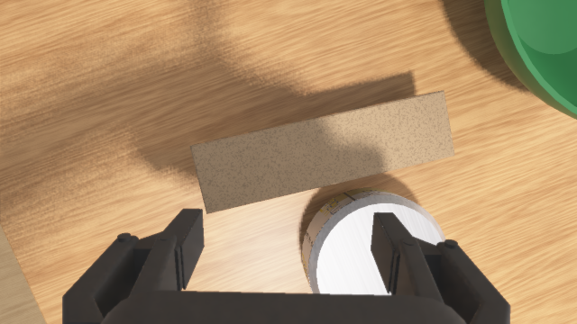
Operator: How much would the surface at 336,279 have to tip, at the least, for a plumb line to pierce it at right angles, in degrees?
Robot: ~0°
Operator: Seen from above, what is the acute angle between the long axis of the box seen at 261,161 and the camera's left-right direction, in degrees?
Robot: ~12°
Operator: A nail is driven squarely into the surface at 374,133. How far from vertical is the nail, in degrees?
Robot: ~0°
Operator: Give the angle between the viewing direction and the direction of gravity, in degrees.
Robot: ~8°
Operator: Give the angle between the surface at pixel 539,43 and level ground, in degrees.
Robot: ~0°
